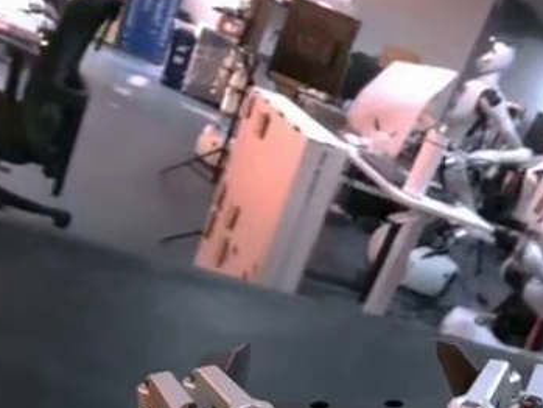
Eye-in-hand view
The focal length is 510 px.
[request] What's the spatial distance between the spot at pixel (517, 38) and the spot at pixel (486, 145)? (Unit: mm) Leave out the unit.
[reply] 4805
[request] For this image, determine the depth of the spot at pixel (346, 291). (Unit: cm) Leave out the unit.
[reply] 264.7
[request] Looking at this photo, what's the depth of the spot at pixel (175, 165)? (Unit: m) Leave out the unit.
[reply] 3.618
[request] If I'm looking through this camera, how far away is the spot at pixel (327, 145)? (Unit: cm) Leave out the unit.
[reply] 120.5
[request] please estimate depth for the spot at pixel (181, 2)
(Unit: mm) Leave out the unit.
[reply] 7749
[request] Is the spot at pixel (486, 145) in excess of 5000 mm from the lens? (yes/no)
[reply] No.
